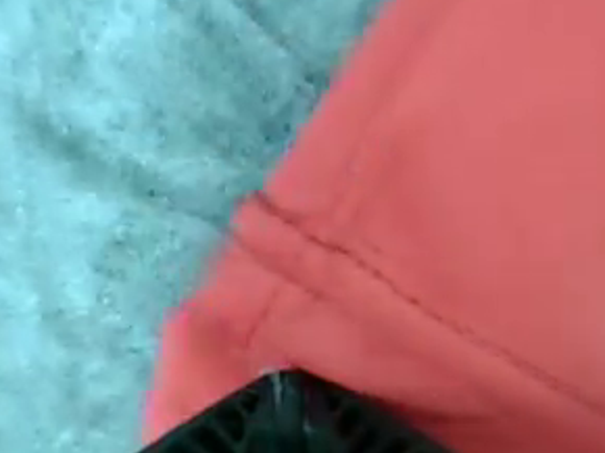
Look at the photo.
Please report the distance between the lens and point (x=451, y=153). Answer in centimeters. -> Approximately 12.6 cm.
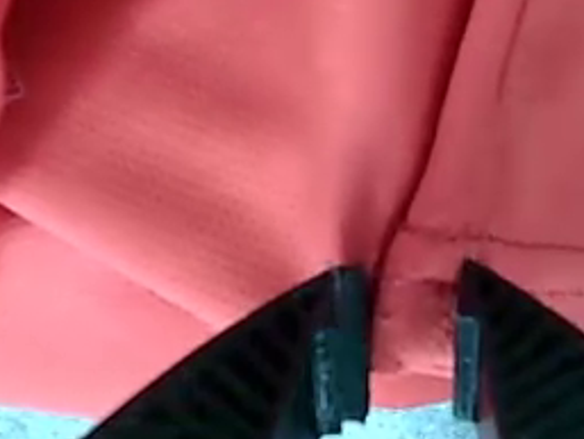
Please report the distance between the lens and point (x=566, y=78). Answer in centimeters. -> Approximately 14.7 cm.
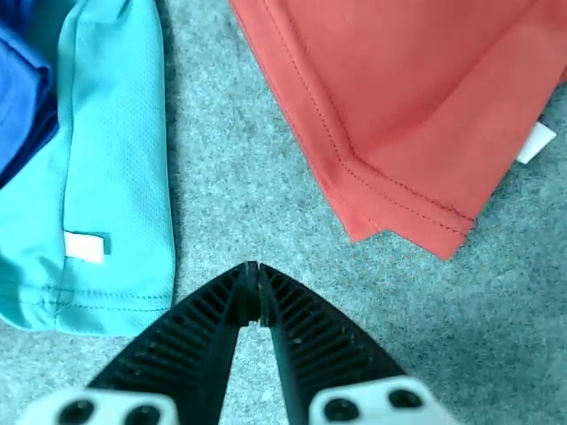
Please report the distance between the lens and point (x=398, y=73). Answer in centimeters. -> Approximately 16.3 cm.
